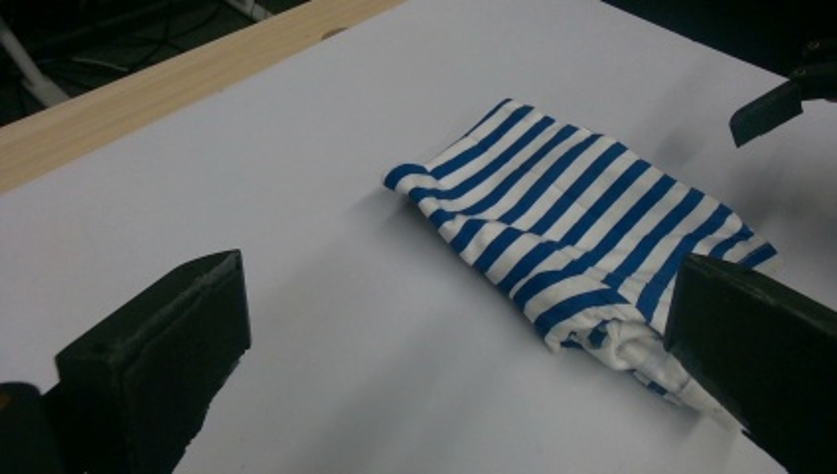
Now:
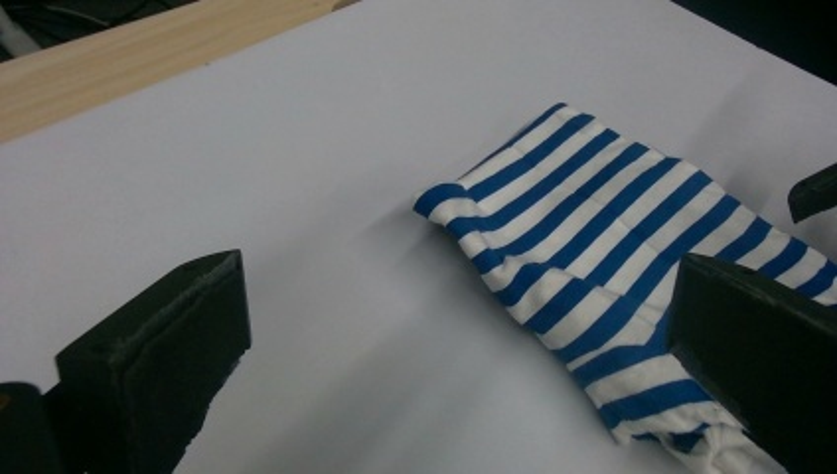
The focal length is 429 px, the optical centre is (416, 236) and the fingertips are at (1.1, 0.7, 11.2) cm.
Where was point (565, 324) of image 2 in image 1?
[502, 260]
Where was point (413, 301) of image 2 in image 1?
[392, 262]
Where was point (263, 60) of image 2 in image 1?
[265, 84]
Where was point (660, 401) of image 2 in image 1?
[571, 308]
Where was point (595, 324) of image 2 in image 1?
[523, 258]
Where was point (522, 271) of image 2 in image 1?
[467, 223]
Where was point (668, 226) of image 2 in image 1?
[592, 187]
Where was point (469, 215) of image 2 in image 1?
[428, 187]
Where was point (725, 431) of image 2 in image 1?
[622, 327]
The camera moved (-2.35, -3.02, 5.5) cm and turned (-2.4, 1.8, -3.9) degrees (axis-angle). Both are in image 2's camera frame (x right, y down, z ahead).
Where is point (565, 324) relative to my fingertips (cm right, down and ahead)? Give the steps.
Same point in image 1: (502, 260)
Lens distortion: small
Corrected for the turn = (502, 260) rotated by (2.4, -1.8, 3.9) degrees = (487, 247)
Shift in x = 487 − 565 = -78 px
Pixels from centre = 487 − 416 = 71 px
Depth = (focal length × move right − pixels from centre × move ahead) / shift = (429 × (-2.35) − 71 × 5.5) / (-78) = (-1008.15 − 390.5) / (-78) = -1398.65 / (-78) = 17.9 cm
Right of the camera = (x − centre x) × depth / focal length = (565 − 416) × 17.9 / 429 = 6.2 cm
Down from the camera = (y − centre y) × depth / focal length = (324 − 236) × 17.9 / 429 = 3.7 cm
Offset = (right, down, depth) − fingertips = (6.2, 3.7, 17.9) − (1.1, 0.7, 11.2) = (5.1, 3.0, 6.7) cm
Between the fingers? no
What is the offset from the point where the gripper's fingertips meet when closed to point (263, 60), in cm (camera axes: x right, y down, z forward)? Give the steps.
Same point in image 1: (265, 84)
Lens distortion: small
Corrected for the turn = (265, 84) rotated by (2.4, -1.8, 3.9) degrees = (259, 51)
Shift in y = 51 − 60 = -9 px, too small to triangulate
Depth ≈ 27.6 cm
Right of the camera = (x − centre x) × depth / focal length = (263 − 416) × 27.6 / 429 = -9.8 cm
Down from the camera = (y − centre y) × depth / focal length = (60 − 236) × 27.6 / 429 = -11.3 cm
Offset = (right, down, depth) − fingertips = (-9.8, -11.3, 27.6) − (1.1, 0.7, 11.2) = (-10.9, -12.0, 16.4) cm
Between the fingers? no
